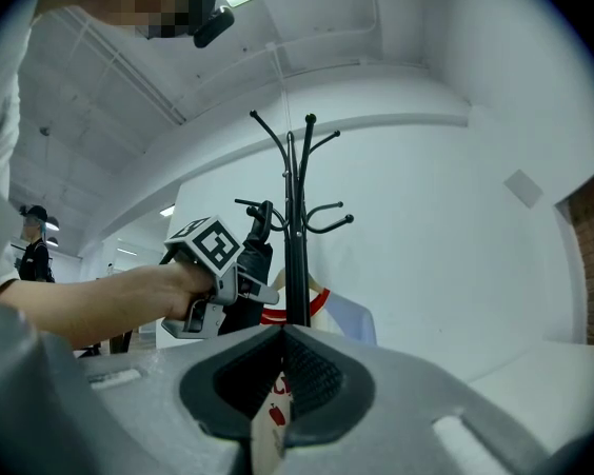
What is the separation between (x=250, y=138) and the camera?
1.099 meters

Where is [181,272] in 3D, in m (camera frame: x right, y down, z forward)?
(-0.140, 0.042, 0.163)

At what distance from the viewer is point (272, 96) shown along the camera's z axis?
52.07 inches

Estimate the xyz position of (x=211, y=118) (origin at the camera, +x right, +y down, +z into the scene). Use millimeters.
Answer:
(-1028, -1493, 1547)

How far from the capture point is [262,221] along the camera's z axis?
1.070 ft

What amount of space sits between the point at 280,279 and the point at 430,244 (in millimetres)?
655

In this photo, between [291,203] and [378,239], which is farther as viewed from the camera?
[378,239]

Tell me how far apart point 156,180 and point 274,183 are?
66.15 inches

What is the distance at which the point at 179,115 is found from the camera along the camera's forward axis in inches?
68.51

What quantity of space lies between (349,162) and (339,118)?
383mm

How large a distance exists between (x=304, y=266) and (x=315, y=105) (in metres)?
1.301

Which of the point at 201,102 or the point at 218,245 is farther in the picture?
the point at 201,102

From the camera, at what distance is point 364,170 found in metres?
0.802

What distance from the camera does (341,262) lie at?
0.675 m

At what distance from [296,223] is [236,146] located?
1.100m

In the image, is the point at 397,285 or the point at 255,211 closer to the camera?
the point at 255,211

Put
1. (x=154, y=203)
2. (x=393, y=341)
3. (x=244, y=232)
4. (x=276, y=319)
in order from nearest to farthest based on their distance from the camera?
(x=276, y=319)
(x=393, y=341)
(x=244, y=232)
(x=154, y=203)

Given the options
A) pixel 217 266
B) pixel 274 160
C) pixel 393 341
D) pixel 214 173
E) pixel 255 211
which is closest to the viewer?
pixel 217 266

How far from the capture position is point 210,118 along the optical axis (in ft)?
5.117

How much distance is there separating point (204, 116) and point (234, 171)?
148.9 cm

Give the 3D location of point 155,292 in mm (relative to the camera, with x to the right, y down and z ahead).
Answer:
(-157, 61, 133)

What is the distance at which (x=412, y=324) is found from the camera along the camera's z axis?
20.06 inches

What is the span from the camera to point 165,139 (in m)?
1.898
